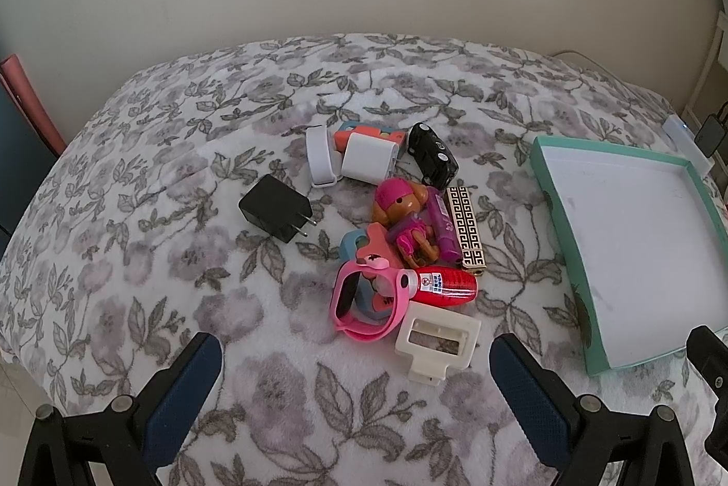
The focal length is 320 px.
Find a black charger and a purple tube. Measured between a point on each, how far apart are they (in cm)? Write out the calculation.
Black charger: at (276, 208), depth ≈ 26.3 cm
Purple tube: at (439, 219), depth ≈ 24.4 cm
Offset across the image ≈ 13.4 cm
Depth offset = 26.3 - 24.4 = 1.9 cm
Straight-line distance = sqrt(offset across the image^2 + depth offset^2) = sqrt(13.4^2 + 1.9^2) = 13.5 cm
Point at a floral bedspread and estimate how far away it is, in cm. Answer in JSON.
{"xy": [313, 453], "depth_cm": 18.4}
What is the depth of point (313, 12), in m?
0.492
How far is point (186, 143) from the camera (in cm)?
37.9
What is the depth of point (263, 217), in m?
0.260
